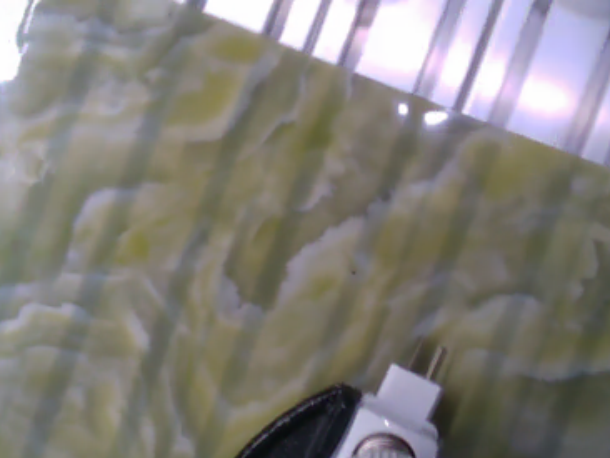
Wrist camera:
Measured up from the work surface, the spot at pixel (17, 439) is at 0 mm.
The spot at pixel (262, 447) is 16 mm above the work surface.
